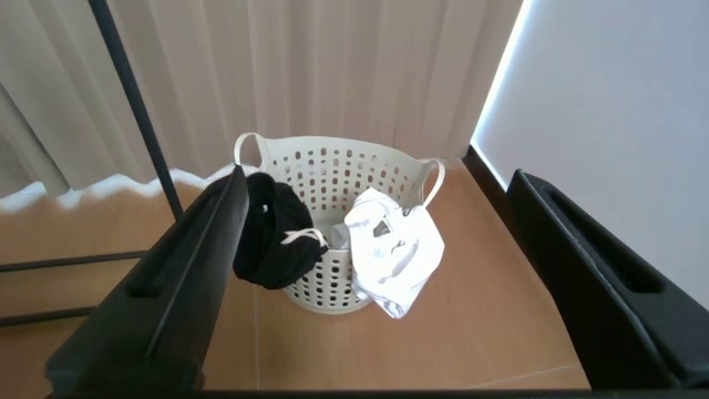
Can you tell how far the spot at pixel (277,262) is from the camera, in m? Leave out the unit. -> 0.660
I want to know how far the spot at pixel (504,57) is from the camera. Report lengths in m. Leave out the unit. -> 1.172
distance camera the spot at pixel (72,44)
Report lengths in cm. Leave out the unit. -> 87.2
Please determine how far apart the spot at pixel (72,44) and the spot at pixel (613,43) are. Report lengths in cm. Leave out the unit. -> 127.9
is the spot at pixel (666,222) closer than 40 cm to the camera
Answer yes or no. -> no
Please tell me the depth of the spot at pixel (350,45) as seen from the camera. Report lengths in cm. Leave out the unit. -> 105.7
